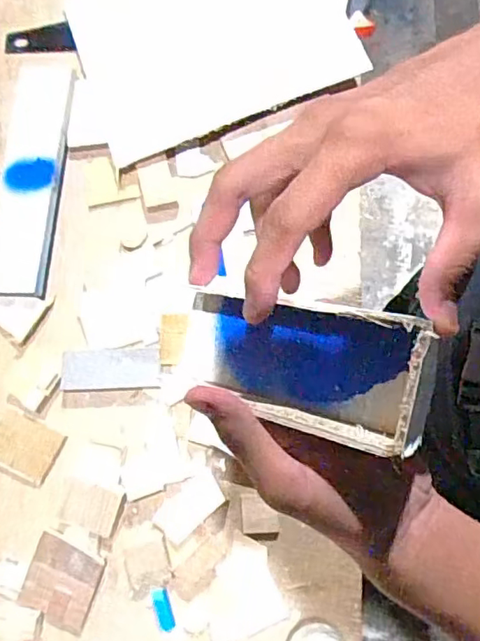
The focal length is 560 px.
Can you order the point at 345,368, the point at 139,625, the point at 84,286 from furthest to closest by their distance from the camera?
the point at 84,286 > the point at 139,625 > the point at 345,368

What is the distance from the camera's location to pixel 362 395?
0.261 metres

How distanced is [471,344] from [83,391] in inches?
17.80

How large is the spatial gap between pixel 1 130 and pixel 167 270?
301 millimetres

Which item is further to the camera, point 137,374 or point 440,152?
point 137,374

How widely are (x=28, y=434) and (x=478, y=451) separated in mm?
505

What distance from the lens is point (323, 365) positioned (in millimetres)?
272

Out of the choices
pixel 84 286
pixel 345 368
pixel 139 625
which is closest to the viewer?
pixel 345 368

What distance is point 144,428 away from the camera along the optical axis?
65.8 cm

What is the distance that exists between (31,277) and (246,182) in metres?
0.504

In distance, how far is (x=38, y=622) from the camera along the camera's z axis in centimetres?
61.0

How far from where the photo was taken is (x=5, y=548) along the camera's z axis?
636 mm

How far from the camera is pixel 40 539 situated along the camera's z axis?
0.629 m

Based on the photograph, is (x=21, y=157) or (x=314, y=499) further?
(x=21, y=157)

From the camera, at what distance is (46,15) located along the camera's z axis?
2.598 feet

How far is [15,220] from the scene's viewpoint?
2.335 ft

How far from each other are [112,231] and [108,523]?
1.156 feet

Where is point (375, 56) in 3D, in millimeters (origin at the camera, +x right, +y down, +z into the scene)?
(360, -700, 1503)

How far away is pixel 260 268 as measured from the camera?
24.0 centimetres

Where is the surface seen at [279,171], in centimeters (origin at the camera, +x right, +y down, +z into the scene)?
(1.8, -6.8, 25.6)

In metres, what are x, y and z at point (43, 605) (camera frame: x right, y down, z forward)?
(-0.220, 0.319, 0.616)

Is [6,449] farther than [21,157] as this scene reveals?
No

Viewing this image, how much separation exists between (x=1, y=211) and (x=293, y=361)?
0.571m
